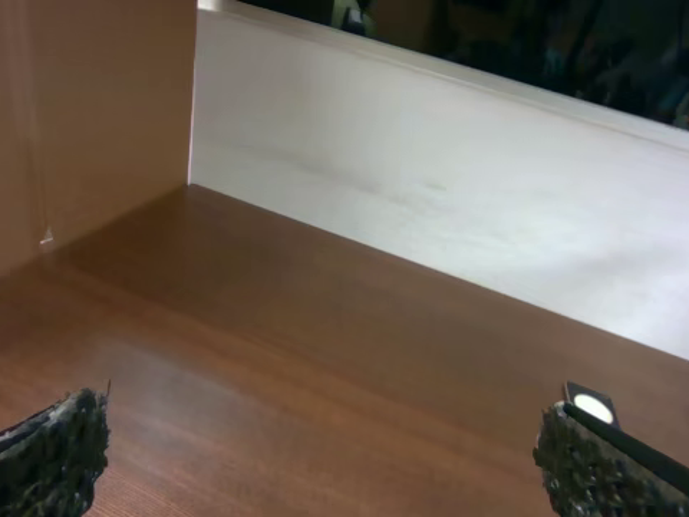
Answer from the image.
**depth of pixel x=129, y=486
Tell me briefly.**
The camera is separated from pixel x=129, y=486 by 0.427 meters.

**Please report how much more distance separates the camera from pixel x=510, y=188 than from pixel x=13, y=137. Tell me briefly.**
The front-to-back separation from pixel x=13, y=137 back to pixel x=510, y=188 is 0.304 meters.

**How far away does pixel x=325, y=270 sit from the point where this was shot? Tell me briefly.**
From the lens, pixel x=325, y=270 is about 0.865 meters away.

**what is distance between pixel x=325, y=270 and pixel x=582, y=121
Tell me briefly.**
Going straight from pixel x=325, y=270 to pixel x=582, y=121 covers 0.517 meters.

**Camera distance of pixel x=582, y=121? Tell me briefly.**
The distance from the camera to pixel x=582, y=121 is 0.807 meters.

